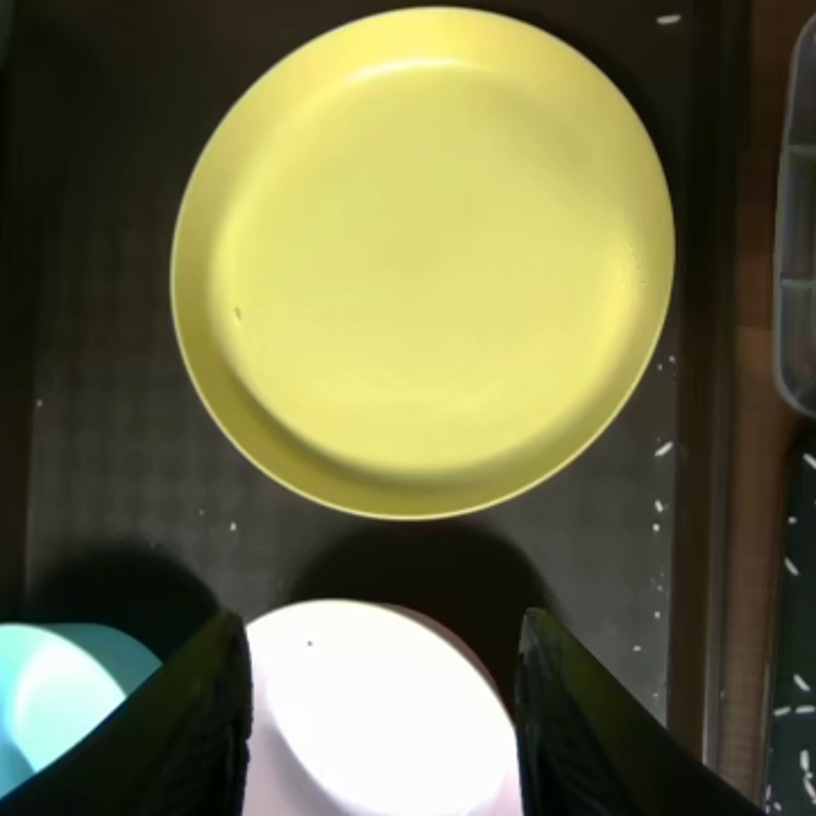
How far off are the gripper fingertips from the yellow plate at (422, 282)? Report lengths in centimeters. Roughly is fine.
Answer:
I estimate 20 cm.
